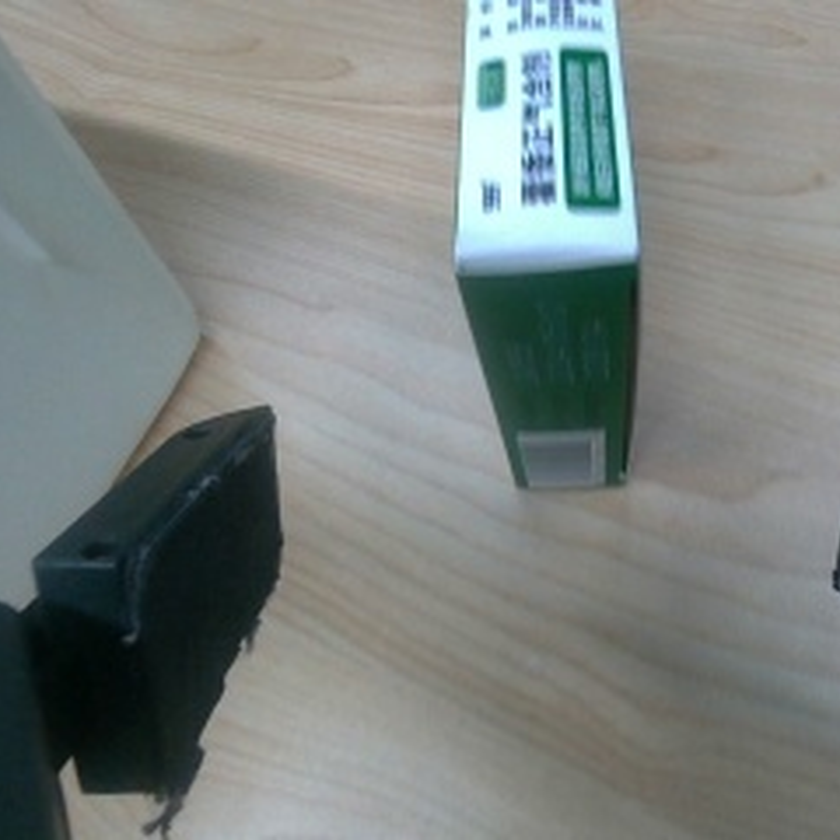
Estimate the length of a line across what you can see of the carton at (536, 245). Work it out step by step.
Actual size ≈ 2.7 cm
Edges: (456, 245), (638, 245)
Size in the image = 638 - 456 = 182 px
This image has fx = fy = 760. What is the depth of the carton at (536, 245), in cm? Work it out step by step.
Distance = focal length × actual size / size in the image = 760 × 2.7 / 182 = 11.3 cm
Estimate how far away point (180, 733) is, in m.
0.072
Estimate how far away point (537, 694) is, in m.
0.172
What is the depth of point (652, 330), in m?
0.211
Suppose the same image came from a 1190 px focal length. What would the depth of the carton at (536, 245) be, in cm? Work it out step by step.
Distance = focal length × actual size / size in the image = 1190 × 2.7 / 182 = 17.7 cm
